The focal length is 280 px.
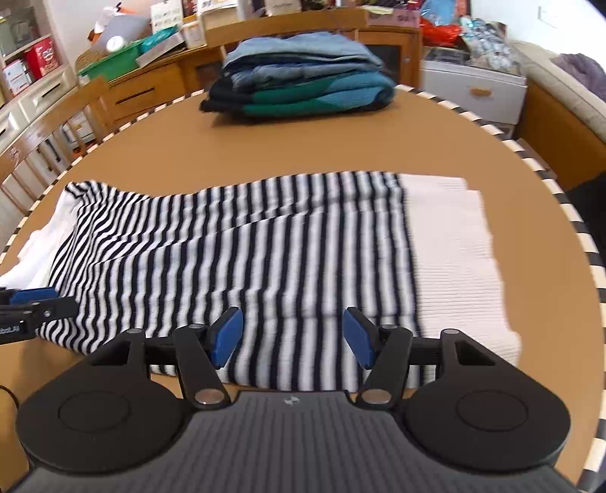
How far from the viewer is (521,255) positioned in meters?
0.19

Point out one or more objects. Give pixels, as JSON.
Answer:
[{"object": "plain white ribbed band", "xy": [454, 247]}]

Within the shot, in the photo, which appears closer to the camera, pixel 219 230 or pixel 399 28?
pixel 219 230

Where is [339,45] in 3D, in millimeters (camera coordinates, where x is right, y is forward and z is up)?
(75, 356, 317)

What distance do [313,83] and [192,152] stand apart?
0.628ft

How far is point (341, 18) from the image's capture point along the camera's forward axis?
54.8 centimetres

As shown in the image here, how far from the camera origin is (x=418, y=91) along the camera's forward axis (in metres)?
0.40

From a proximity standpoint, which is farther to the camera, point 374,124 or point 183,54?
point 183,54

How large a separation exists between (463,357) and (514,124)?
1299 millimetres

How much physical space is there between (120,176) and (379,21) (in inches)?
30.73

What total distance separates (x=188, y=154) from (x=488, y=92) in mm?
1073

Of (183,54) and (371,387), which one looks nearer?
(371,387)

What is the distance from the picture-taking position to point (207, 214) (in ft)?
0.86

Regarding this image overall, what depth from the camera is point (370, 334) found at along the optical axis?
9.6 cm

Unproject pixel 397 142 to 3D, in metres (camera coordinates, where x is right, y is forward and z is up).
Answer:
(0.128, 0.310, 0.128)

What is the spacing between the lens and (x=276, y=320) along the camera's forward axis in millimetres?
191

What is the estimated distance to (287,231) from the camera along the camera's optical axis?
0.780ft

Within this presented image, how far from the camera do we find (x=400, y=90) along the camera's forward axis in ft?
1.34
